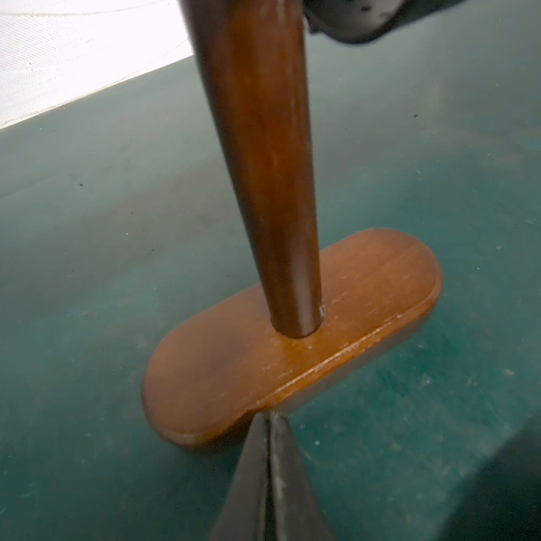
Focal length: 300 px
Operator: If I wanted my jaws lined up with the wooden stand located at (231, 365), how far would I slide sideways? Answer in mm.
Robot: left by 14
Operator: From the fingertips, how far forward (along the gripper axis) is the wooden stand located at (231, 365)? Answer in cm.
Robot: 1.8
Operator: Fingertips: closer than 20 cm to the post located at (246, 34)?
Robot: Yes
